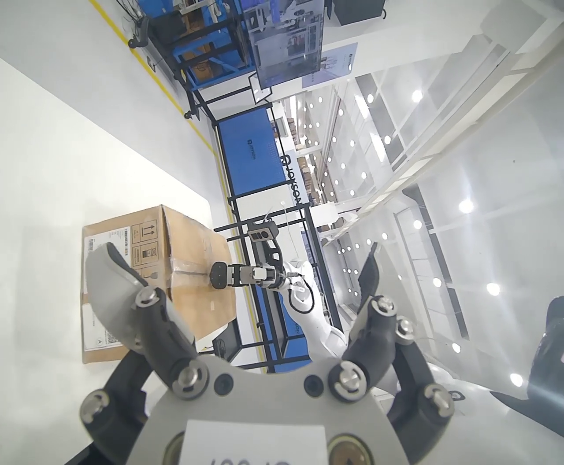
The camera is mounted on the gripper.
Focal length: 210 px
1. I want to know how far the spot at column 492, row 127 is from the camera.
3.40 m or so.
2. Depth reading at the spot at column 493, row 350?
Approximately 3.64 m.
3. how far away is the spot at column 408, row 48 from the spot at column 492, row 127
It comes to 2.07 m.
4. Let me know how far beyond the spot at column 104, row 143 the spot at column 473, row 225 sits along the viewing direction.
Estimated 3.36 m.
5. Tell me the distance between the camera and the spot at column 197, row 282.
About 0.41 m from the camera.
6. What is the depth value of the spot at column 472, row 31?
Close to 2.84 m.
